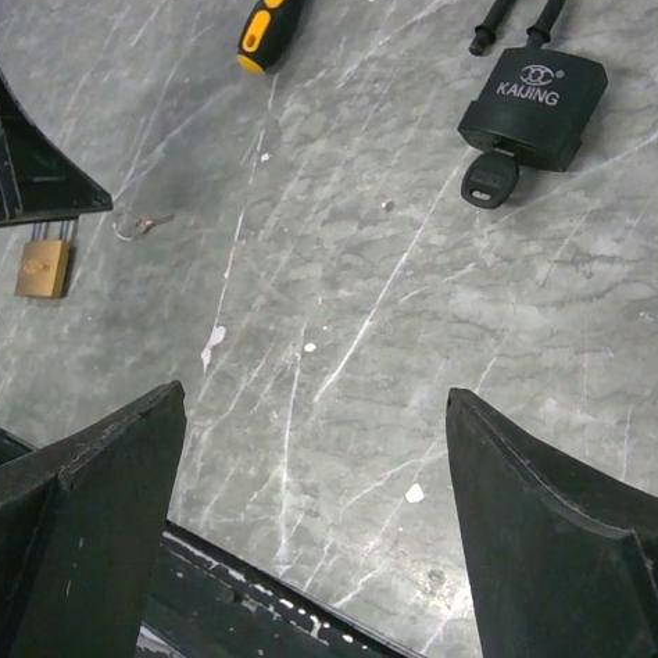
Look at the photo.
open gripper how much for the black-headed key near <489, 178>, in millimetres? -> 25
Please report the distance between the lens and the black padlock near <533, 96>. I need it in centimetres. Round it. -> 28
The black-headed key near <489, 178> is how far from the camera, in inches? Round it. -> 12
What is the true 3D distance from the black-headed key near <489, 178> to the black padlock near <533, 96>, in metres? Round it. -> 0.04
